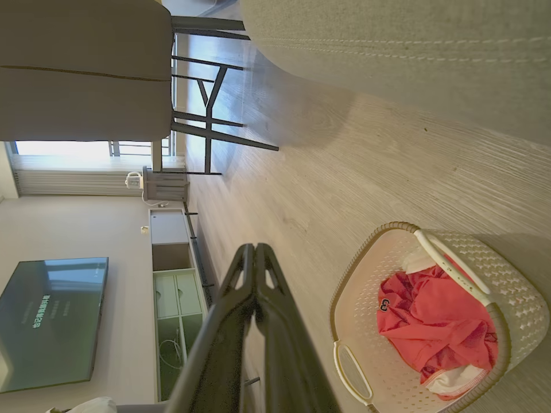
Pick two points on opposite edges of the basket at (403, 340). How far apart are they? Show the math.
Actual span ≈ 31.4 cm
Edges: (351, 393), (493, 251)
Span in the image = sqrt((493 - 351)^2 + (393 - 251)^2) = 201 px
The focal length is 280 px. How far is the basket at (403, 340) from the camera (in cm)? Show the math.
Depth = focal length * actual span / span in the image = 280 * 31.4 / 201 = 43.7 cm
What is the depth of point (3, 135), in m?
0.740
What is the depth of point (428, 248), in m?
0.332
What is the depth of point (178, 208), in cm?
282.3
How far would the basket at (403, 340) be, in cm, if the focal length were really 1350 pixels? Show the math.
Depth = focal length * actual span / span in the image = 1350 * 31.4 / 201 = 210.9 cm
